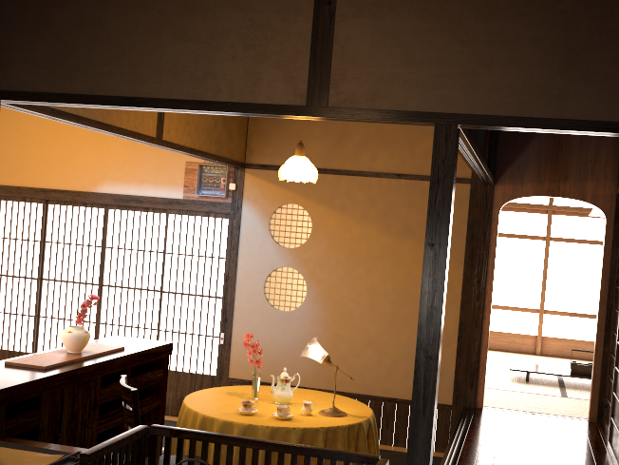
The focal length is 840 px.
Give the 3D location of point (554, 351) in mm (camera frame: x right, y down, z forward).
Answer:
(3360, 1625, 11355)

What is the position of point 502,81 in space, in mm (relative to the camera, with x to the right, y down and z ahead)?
(848, -662, 3665)

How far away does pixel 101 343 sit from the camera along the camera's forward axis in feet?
20.2

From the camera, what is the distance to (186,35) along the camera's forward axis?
4048 mm

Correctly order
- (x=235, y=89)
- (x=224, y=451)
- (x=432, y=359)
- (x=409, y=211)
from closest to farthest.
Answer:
(x=432, y=359) < (x=235, y=89) < (x=224, y=451) < (x=409, y=211)

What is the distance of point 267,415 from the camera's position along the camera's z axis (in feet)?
18.0

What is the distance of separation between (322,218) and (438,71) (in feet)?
13.8

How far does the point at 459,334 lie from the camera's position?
7519 millimetres

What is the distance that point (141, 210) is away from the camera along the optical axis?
8384 millimetres

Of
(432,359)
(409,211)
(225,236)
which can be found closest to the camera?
(432,359)

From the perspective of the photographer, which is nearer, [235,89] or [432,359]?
[432,359]

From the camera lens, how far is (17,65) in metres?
4.28

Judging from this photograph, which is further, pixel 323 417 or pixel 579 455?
pixel 579 455

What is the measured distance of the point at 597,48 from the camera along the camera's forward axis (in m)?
3.57

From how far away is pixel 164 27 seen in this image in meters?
4.08

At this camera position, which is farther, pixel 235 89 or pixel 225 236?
pixel 225 236

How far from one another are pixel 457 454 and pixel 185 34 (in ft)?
11.3

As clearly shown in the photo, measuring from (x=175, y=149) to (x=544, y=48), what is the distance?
3.54m

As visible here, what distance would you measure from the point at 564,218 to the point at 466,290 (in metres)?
8.62

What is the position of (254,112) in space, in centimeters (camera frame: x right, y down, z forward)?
(-25, -56, 394)

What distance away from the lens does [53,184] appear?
28.2 feet

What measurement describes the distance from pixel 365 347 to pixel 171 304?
3.27 metres

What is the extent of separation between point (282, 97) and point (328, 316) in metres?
4.18
